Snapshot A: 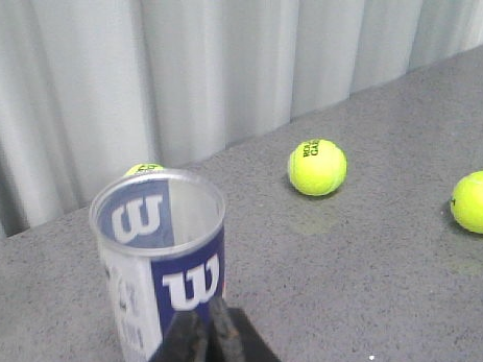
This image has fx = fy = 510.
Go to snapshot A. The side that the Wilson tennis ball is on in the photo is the right.
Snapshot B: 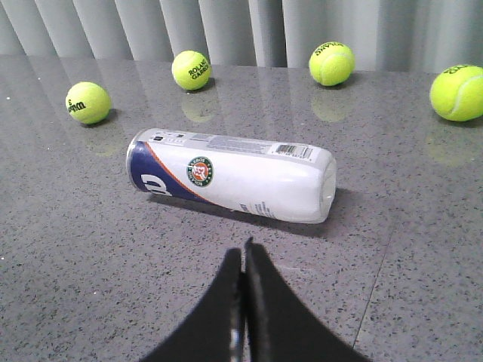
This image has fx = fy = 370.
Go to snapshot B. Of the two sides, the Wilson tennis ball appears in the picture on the left.
